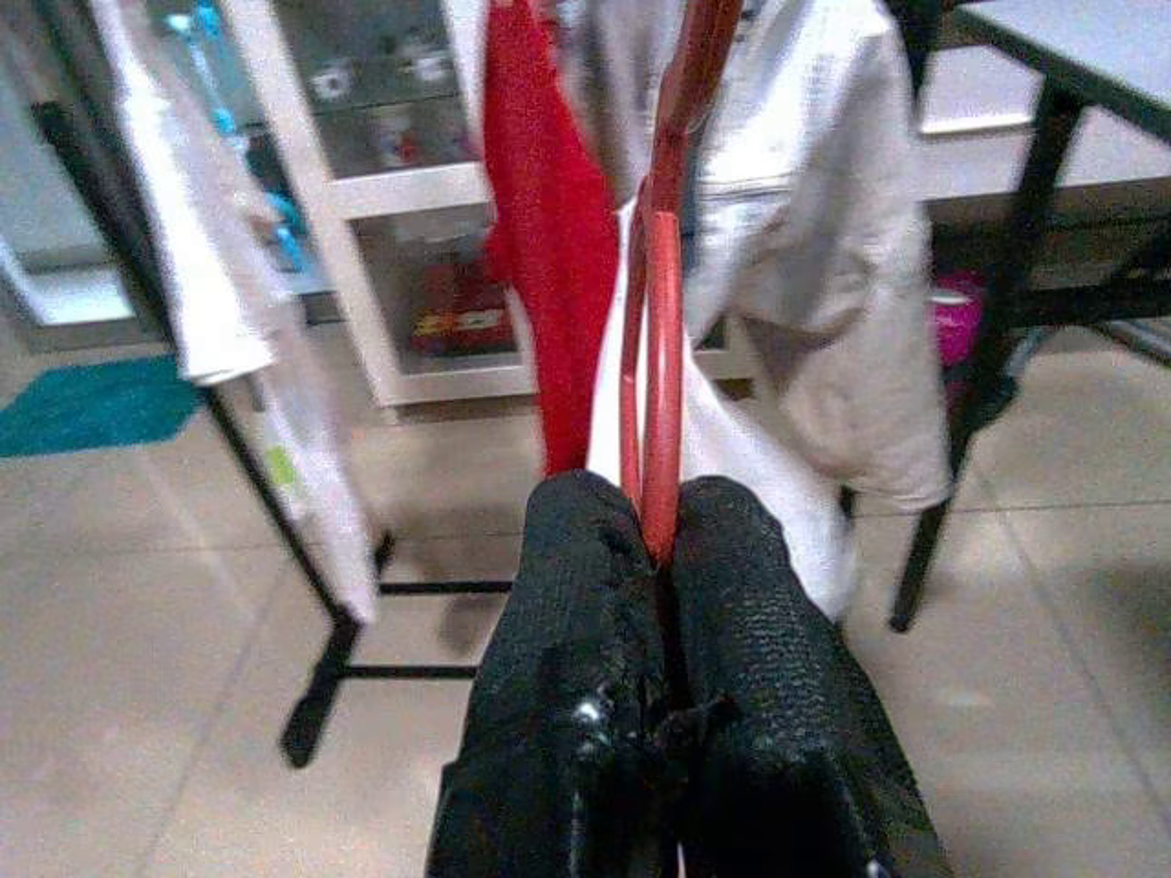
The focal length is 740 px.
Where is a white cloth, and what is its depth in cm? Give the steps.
Position in the image: (238, 321)
Edges: (176, 329), (287, 292)
Span in the image = sqrt((287 - 176)^2 + (329 - 292)^2) = 117 px
Real span: about 8.0 cm
Depth = focal length * real span / span in the image = 740 * 8.0 / 117 = 50.6 cm
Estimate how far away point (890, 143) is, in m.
0.452
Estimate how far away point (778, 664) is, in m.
0.061
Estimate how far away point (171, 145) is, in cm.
47.7
